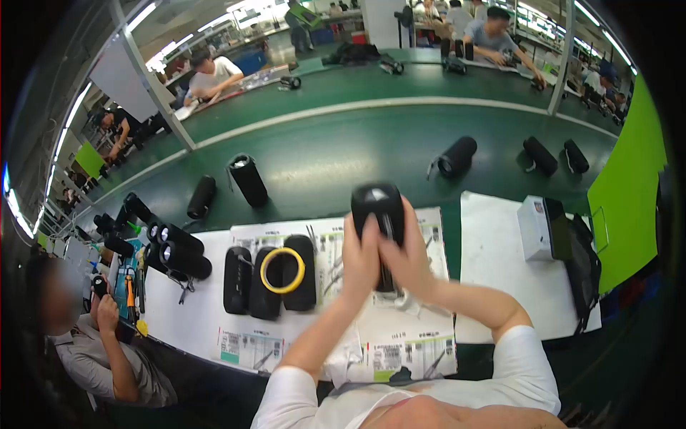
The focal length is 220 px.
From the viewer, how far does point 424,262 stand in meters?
0.271

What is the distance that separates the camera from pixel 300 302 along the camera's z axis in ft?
1.340

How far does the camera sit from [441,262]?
43.7cm

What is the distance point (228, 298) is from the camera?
41.5 cm

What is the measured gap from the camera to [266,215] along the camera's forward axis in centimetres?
60.3

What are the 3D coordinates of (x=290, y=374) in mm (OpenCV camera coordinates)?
(-73, 232, 261)

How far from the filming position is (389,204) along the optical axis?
257 millimetres

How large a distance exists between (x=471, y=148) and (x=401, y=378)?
24.53 inches

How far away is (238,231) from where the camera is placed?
0.568 metres

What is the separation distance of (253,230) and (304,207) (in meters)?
0.154

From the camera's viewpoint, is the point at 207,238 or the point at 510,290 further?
the point at 207,238

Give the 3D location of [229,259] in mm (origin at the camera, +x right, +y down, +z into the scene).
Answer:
(-254, 92, 459)

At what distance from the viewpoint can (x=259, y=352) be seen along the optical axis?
1.305 ft

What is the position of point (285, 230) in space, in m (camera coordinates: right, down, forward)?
(-0.135, 0.028, 0.541)

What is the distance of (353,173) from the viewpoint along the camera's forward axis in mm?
622

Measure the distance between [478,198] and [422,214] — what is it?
185 millimetres

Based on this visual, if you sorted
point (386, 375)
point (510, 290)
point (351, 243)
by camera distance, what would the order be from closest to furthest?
point (351, 243), point (386, 375), point (510, 290)

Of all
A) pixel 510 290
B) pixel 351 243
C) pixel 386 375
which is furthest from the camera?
pixel 510 290

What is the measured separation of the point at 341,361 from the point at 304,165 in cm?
55.8

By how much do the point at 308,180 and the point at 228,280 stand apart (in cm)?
35.7

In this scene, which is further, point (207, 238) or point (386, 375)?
point (207, 238)

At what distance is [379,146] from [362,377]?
2.035 ft
